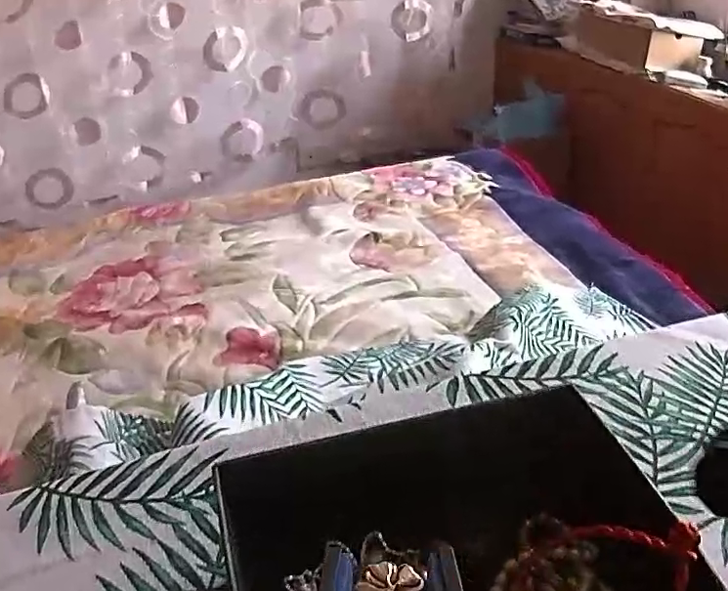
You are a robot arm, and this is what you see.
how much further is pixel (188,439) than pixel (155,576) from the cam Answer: About 14.3 inches further away.
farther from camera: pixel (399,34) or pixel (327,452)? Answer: Pixel (399,34) is further away.
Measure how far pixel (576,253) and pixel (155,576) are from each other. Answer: I get 38.3 inches.
